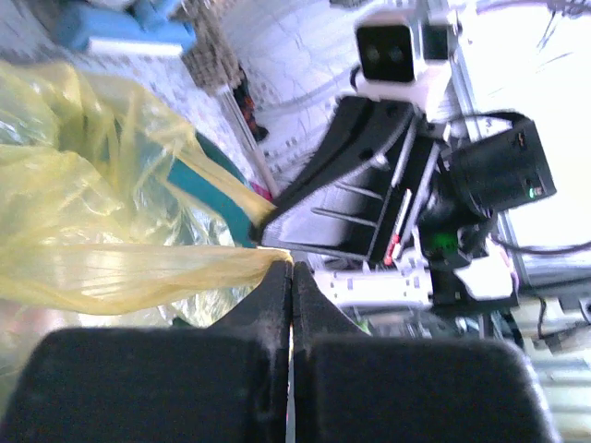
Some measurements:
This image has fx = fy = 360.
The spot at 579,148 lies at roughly sixty-four centimetres from the camera.
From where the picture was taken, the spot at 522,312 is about seventy-seven centimetres away.
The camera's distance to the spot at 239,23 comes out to eighty-two centimetres.
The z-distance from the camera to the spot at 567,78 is sixty-one centimetres.
